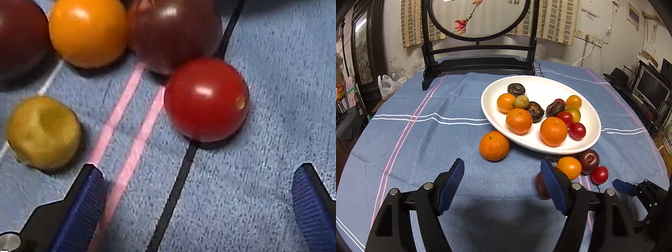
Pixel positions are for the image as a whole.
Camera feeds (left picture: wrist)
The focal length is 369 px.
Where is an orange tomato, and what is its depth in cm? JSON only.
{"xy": [88, 24], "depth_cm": 14.3}
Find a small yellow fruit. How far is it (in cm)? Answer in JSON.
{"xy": [43, 132], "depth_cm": 11.8}
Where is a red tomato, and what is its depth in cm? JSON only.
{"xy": [207, 98], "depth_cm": 12.3}
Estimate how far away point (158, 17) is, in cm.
13.4
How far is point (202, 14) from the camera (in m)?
0.139
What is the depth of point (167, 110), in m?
0.131
